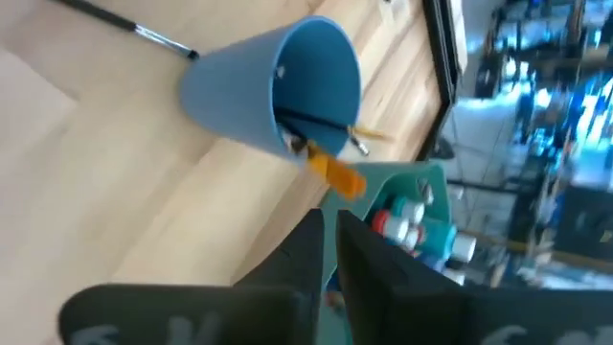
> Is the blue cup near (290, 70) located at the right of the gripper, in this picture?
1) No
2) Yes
1
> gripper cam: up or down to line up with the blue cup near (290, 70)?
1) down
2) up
2
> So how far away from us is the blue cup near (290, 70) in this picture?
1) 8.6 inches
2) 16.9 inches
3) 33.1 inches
1
